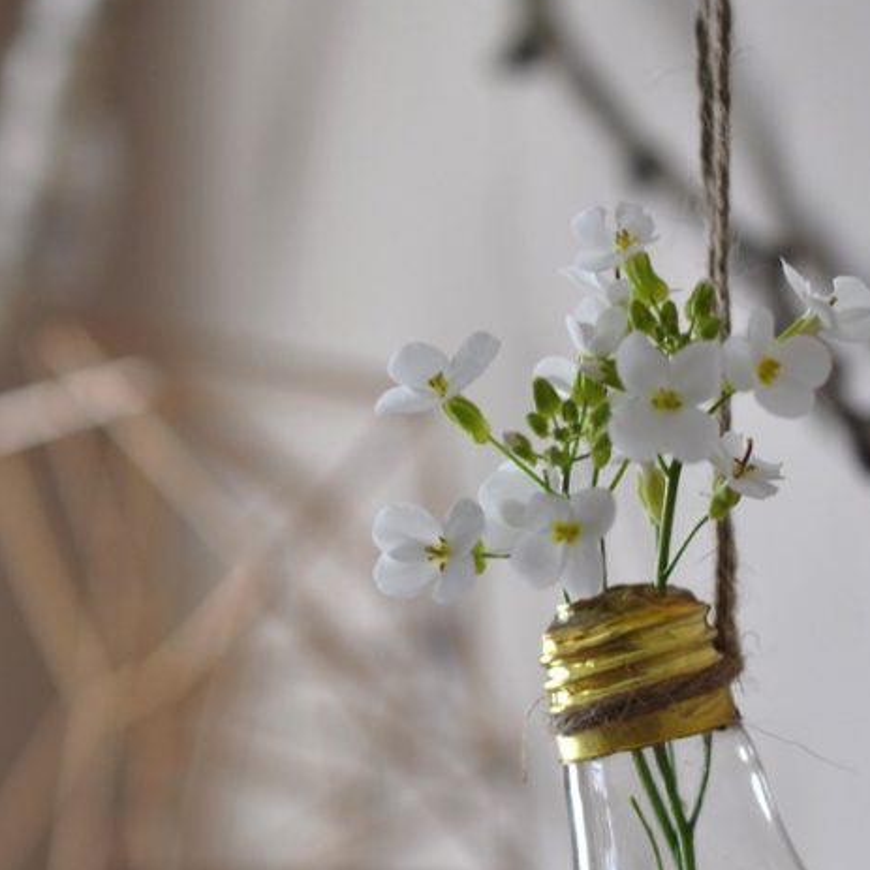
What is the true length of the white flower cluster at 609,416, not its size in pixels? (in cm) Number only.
8.0
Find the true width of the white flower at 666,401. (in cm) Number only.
1.6
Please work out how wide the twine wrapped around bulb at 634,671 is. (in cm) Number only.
2.7
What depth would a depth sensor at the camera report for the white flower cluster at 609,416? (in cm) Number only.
44.2
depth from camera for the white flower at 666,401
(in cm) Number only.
42.2
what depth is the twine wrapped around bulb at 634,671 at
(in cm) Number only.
43.1
